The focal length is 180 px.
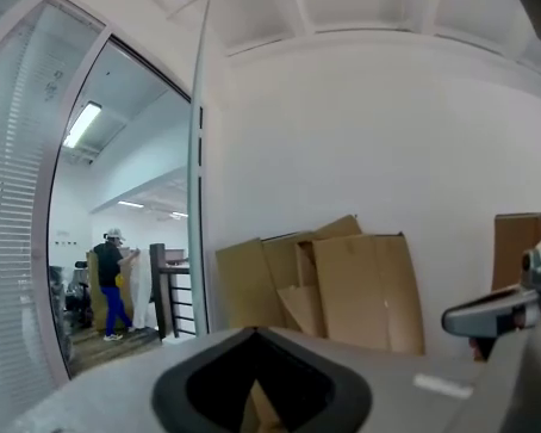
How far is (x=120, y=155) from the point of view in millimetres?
2282

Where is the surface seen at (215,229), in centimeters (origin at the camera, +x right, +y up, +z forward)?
(-38.2, -8.7, 119.8)

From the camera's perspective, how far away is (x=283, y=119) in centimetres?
132.5

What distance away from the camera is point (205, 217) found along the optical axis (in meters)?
1.12

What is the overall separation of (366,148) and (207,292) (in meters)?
1.38

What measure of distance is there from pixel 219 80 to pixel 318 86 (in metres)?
0.95

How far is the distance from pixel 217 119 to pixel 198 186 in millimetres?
695

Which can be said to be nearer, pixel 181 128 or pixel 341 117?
pixel 341 117

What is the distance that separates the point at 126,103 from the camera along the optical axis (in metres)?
1.98

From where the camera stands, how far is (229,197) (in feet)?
4.28

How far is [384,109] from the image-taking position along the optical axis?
1.12 m

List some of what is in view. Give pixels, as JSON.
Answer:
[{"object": "door", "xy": [198, 174]}]

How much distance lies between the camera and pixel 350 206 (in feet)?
3.47

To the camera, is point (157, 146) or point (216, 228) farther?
point (157, 146)

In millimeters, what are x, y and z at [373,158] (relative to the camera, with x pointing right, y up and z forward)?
(657, 379, 1077)

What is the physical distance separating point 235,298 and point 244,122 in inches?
53.01

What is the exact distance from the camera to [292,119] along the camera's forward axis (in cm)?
130.0

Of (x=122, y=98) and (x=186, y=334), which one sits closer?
(x=186, y=334)
